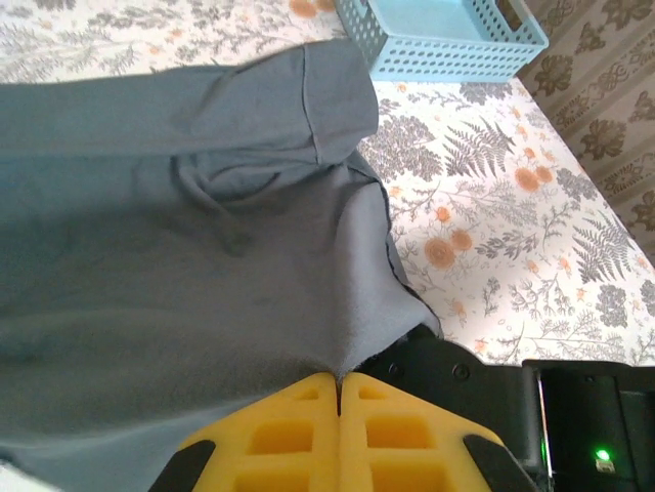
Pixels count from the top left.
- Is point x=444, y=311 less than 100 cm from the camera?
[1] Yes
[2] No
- [1]
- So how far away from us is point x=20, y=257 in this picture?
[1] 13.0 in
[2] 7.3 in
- [1]
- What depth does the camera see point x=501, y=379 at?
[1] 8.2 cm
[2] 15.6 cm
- [2]
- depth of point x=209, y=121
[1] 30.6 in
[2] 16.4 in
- [2]
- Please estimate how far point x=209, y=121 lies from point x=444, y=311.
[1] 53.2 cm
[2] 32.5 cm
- [2]
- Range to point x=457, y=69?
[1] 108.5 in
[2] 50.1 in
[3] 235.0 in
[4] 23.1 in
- [4]
